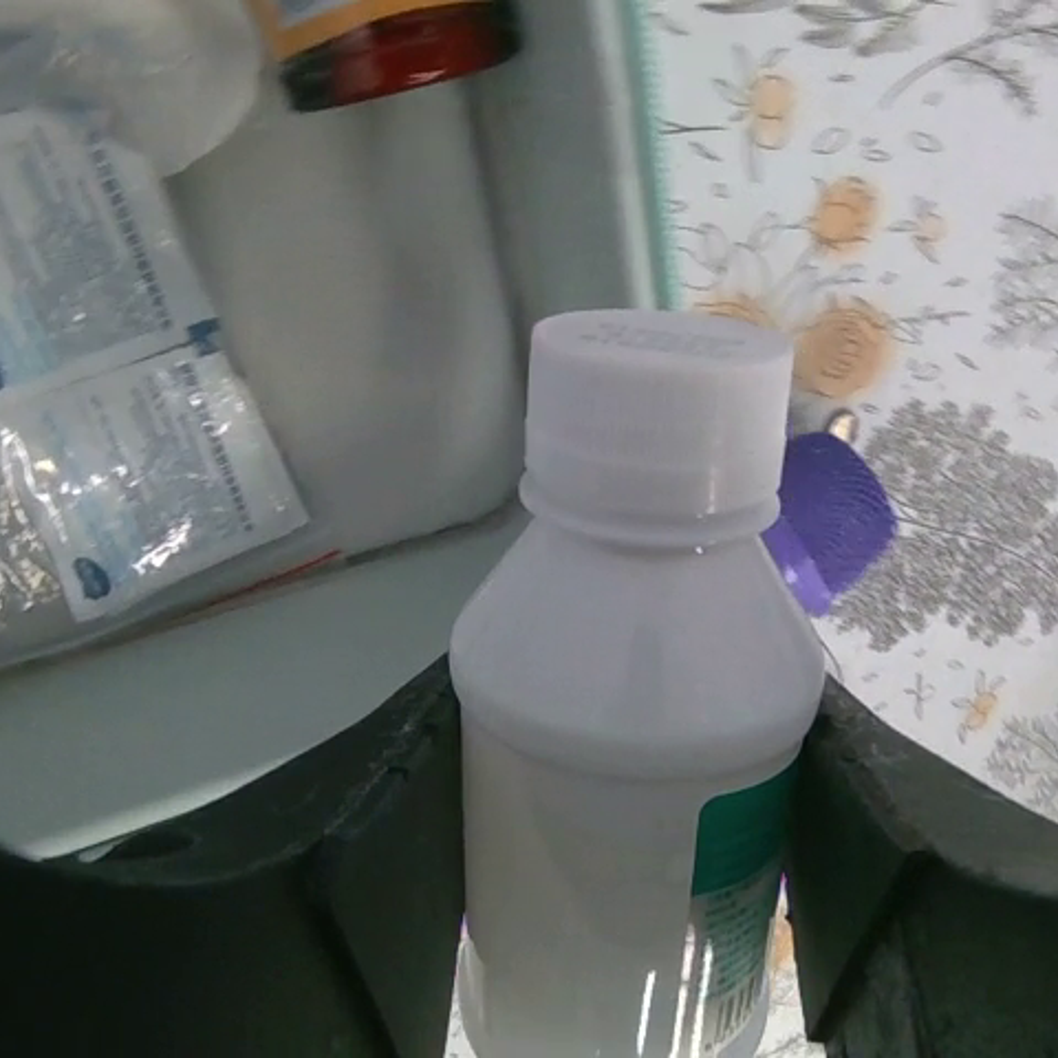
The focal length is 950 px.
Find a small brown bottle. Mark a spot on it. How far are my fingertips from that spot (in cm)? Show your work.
Where the fingertips would meet: at (625, 659), depth ≈ 14.9 cm
Small brown bottle: at (358, 49), depth ≈ 16.1 cm
Ahead = object depth − fingertip depth = 16.1 − 14.9 = 1.2 cm
Right of the fingertips ≈ -4.6 cm
Down from the fingertips ≈ -10.3 cm
Straight-line distance = √(ahead² + right² + down²) = √(1.2² + (-4.6)² + (-10.3)²) = 11.3 cm
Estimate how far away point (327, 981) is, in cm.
7.0
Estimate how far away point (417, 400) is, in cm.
23.6
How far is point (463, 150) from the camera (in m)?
0.219
